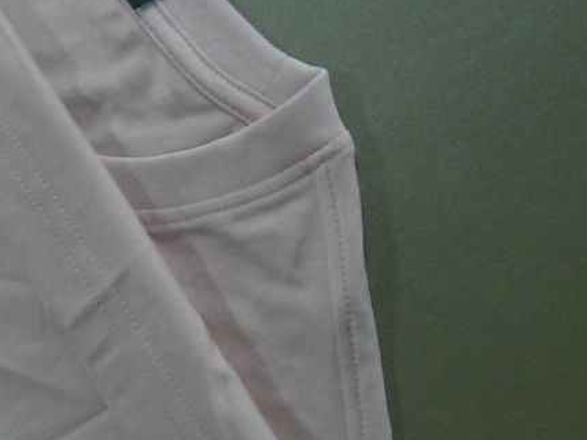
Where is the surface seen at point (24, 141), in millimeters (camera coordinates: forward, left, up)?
(189, 82, 24)

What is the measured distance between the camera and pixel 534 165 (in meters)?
0.181

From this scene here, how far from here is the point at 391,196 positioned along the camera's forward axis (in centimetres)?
18.3

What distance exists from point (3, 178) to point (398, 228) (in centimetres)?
11.9

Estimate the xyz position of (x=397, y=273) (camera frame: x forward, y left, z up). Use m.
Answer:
(0.181, -0.029, -0.015)

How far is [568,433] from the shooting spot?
0.174 m

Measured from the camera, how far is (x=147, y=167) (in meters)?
0.187

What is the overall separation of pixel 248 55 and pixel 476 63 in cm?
6.5

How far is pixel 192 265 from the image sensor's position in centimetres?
18.4

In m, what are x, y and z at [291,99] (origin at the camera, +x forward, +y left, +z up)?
(0.185, 0.001, 0.035)

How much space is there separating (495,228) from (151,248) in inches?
3.87

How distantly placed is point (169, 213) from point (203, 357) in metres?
0.043

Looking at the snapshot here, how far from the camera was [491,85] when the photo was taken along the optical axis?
18.4cm

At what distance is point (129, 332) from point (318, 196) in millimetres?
68

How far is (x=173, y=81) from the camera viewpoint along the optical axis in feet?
0.622

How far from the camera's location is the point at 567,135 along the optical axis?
182mm

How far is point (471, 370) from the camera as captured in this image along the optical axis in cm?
17.7

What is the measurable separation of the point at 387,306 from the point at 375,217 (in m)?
0.025
